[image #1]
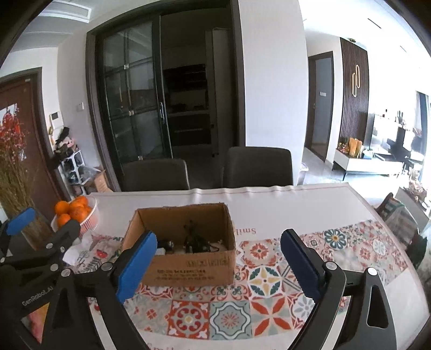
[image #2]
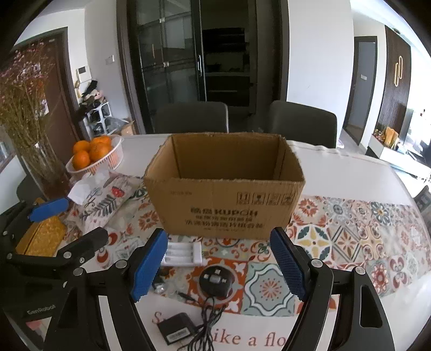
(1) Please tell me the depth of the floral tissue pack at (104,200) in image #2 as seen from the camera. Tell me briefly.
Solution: About 1.1 feet from the camera.
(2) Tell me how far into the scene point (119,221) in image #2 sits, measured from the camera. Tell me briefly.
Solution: Estimated at 1.1 feet.
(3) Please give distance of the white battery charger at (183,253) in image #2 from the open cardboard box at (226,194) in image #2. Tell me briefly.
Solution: Approximately 0.5 feet.
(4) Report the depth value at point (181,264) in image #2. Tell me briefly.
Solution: Around 0.9 feet.
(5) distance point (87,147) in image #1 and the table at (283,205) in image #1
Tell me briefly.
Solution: Best guess: 6.6 feet.
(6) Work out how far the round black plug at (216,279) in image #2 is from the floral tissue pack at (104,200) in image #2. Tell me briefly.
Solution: About 1.0 feet apart.
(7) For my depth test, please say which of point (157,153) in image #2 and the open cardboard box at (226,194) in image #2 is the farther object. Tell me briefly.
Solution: Point (157,153) in image #2 is the farther one.
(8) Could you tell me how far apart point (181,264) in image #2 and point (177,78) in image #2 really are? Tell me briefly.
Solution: My estimate is 5.2 feet.
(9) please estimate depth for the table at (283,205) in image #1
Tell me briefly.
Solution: That's 2.0 feet.
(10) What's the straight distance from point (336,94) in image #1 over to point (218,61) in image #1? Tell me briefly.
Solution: Just about 6.7 feet.
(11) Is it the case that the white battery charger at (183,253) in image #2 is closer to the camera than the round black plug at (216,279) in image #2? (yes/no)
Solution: No
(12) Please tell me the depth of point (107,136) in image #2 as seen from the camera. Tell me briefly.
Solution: Somewhere near 1.9 feet.
